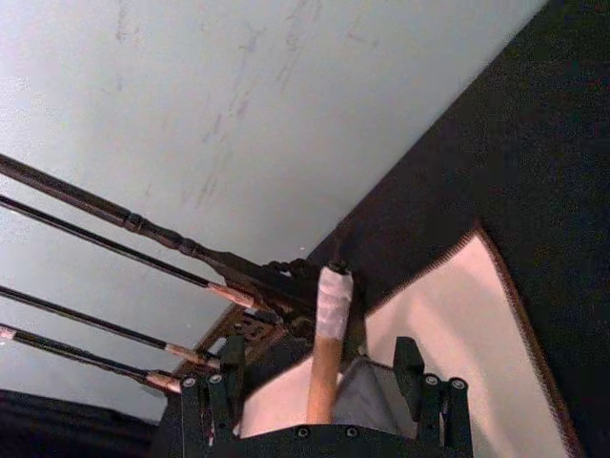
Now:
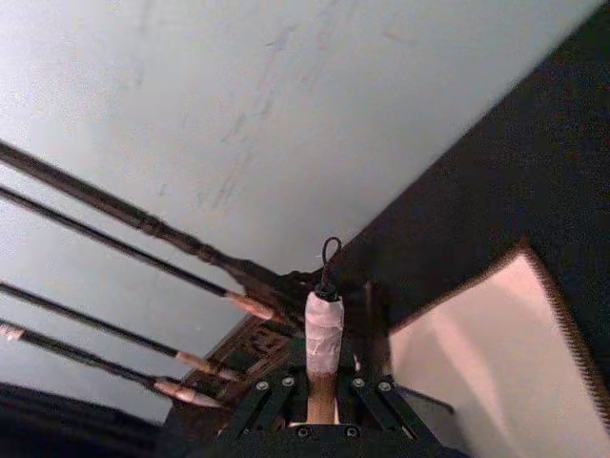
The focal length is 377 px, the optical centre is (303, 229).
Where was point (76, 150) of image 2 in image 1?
[61, 154]
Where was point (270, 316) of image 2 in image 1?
[250, 304]
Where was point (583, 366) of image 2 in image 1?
[524, 331]
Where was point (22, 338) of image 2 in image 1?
[15, 338]
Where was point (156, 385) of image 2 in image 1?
[148, 378]
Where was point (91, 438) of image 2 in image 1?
[88, 438]
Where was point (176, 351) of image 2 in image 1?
[165, 343]
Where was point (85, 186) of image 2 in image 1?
[70, 188]
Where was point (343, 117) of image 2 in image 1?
[316, 115]
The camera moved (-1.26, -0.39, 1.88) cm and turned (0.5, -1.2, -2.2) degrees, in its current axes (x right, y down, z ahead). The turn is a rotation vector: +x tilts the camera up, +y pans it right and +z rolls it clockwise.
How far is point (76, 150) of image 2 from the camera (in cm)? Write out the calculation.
Match in image 1: (61, 154)
Lens distortion: small
Without the rotation = (61, 154) rotated by (-0.5, 1.2, 2.2) degrees = (75, 149)
Disparity in x = 75 - 76 = -1 px, too small to triangulate
Depth by eye: about 40.5 cm
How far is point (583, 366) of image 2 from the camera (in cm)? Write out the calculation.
Match in image 1: (524, 331)
Lens distortion: small
Without the rotation = (524, 331) rotated by (-0.5, 1.2, 2.2) degrees = (531, 345)
Disparity in x = 531 - 583 = -52 px
Pixels from centre = 531 - 303 = 228 px
Depth = (focal length * move right - pixels from centre * move ahead) / disparity = (377 * (-1.26) - 228 * 1.88) / (-52) = (-475.02 - 428.64) / (-52) = -903.66 / (-52) = 17.4 cm
